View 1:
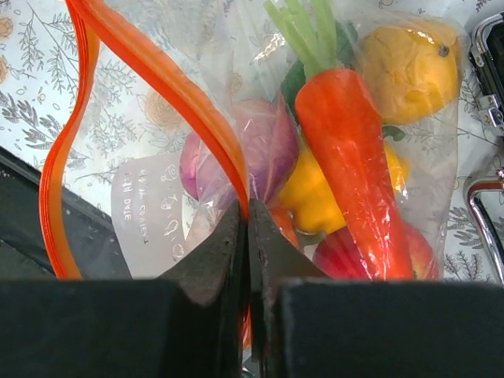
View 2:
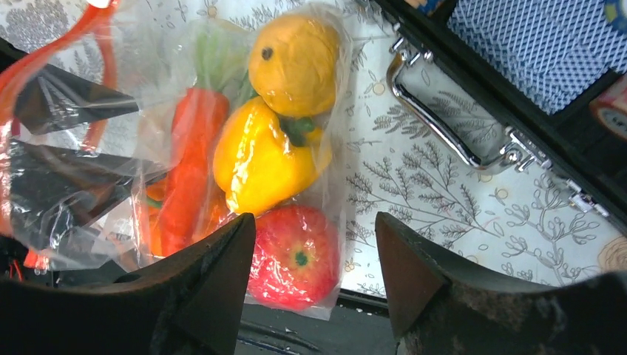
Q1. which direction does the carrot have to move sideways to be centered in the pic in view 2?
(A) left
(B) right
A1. B

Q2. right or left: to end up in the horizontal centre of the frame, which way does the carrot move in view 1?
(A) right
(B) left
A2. B

